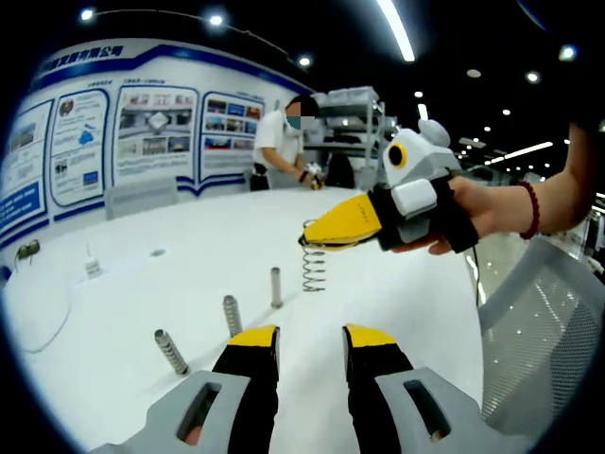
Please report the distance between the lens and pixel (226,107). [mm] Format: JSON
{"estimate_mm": 1967}
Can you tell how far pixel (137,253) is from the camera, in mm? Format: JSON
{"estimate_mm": 345}
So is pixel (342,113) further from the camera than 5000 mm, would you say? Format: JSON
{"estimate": false}
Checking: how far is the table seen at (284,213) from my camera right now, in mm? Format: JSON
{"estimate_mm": 773}
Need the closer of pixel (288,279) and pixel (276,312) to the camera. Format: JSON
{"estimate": "pixel (276,312)"}
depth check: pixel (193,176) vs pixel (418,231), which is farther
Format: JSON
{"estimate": "pixel (193,176)"}
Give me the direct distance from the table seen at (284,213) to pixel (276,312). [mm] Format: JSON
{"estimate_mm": 559}
